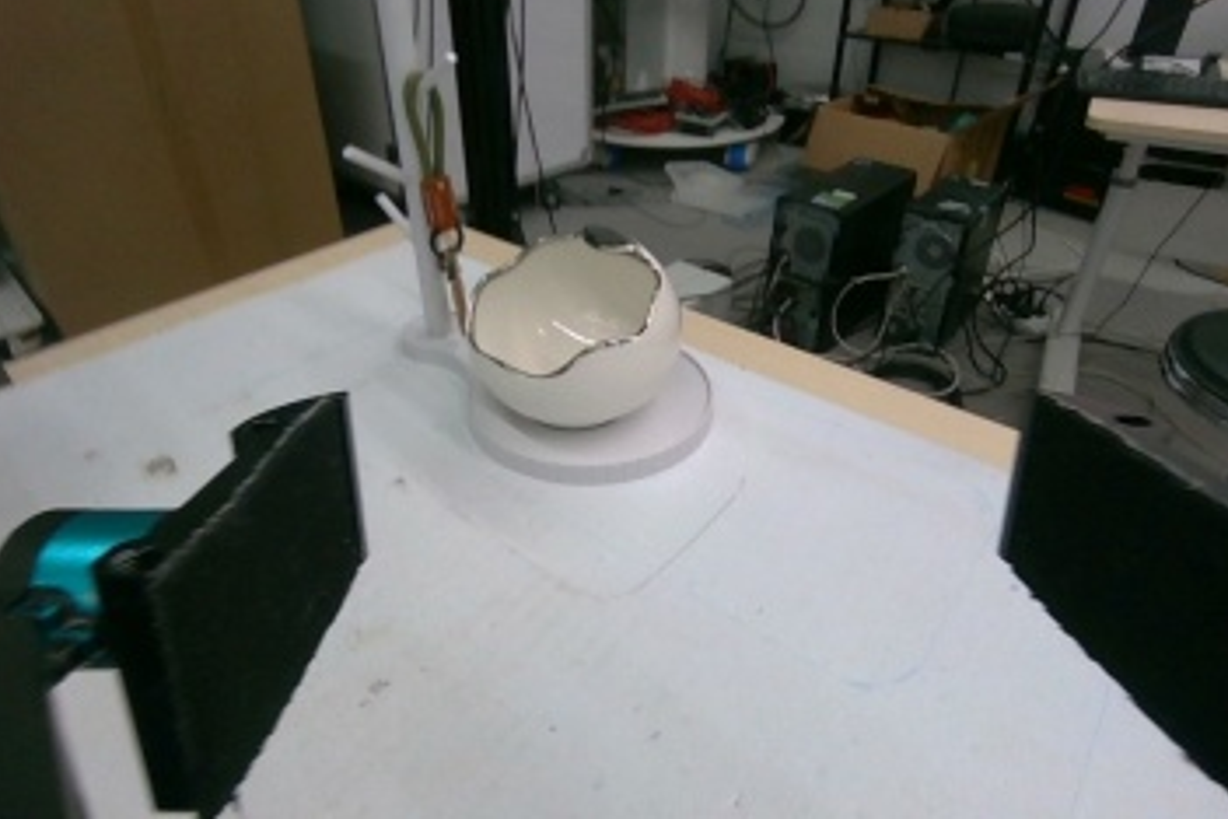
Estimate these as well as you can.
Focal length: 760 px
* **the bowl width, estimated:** 13 cm
